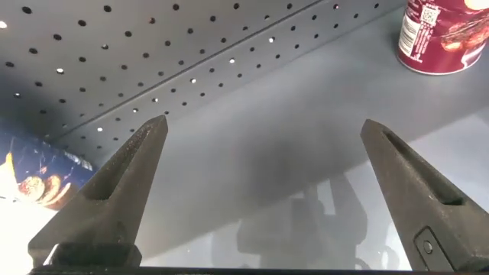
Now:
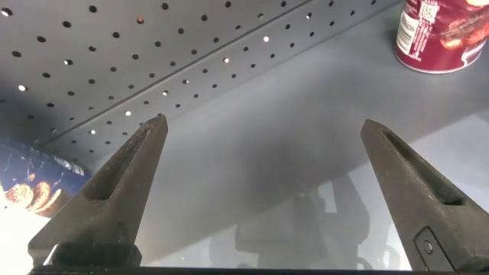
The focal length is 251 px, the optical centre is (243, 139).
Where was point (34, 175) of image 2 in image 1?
[45, 168]
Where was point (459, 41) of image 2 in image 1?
[459, 44]
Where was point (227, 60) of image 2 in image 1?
[232, 61]
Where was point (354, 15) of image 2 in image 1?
[357, 18]
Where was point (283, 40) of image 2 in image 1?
[288, 42]
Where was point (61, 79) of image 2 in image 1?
[74, 75]
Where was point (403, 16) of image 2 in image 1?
[405, 19]
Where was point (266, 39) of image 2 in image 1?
[271, 40]
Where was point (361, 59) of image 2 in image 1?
[363, 61]
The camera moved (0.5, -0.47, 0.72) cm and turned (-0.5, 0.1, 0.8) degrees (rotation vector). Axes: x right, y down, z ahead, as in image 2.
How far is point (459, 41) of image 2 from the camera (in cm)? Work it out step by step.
Same point in image 1: (459, 44)
Lens distortion: small
Without the rotation = (459, 44) rotated by (0.5, -0.1, -0.8) degrees = (458, 39)
Parallax in y = 39 - 41 = -2 px, too small to triangulate
Depth: about 19.7 cm
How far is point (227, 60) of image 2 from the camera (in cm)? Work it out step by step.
Same point in image 1: (232, 61)
Lens distortion: small
Without the rotation = (232, 61) rotated by (0.5, -0.1, -0.8) degrees = (230, 59)
Parallax in x = 230 - 227 = 3 px, too small to triangulate
Depth: about 26.7 cm
